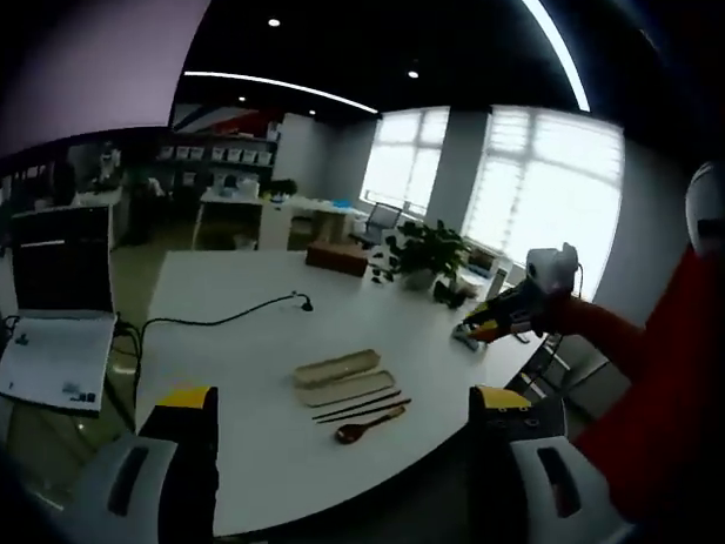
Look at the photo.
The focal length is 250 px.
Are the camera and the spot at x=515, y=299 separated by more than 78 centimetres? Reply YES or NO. NO.
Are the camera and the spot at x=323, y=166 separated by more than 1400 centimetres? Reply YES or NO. NO.
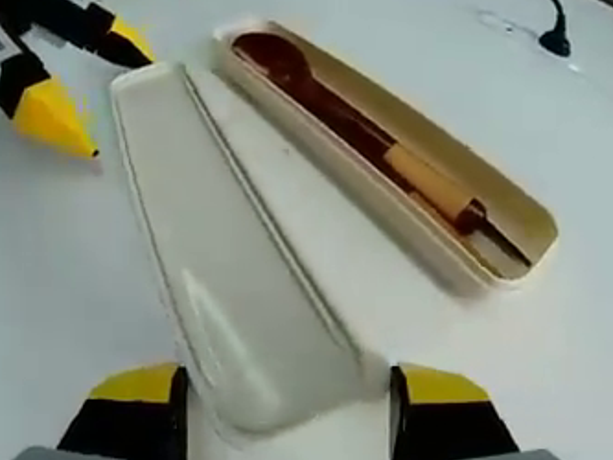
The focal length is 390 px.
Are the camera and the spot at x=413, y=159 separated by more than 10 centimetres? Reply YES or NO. YES.
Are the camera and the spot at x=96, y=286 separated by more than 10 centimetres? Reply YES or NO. YES.
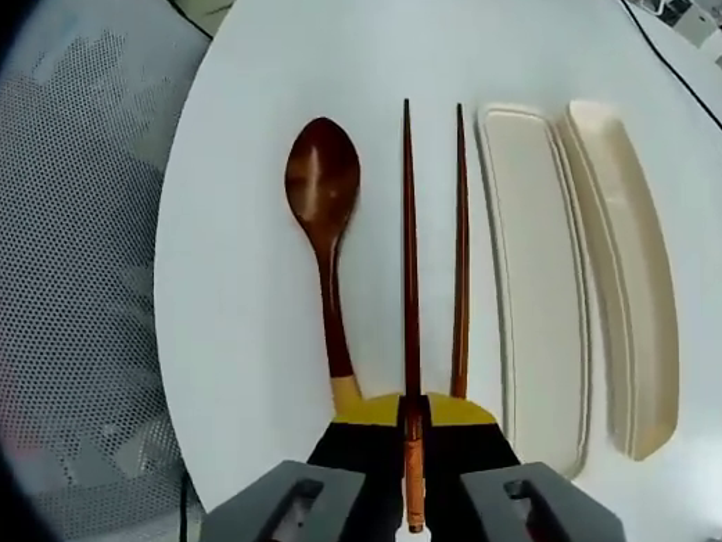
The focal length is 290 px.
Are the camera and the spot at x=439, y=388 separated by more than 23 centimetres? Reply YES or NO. NO.
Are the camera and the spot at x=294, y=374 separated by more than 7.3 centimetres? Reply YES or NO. YES.
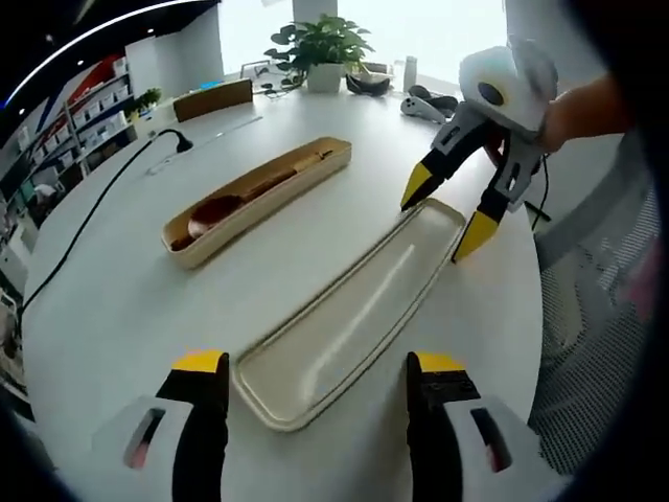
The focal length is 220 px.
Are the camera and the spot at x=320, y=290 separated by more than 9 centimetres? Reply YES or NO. YES.
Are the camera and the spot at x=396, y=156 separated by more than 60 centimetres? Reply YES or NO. NO.
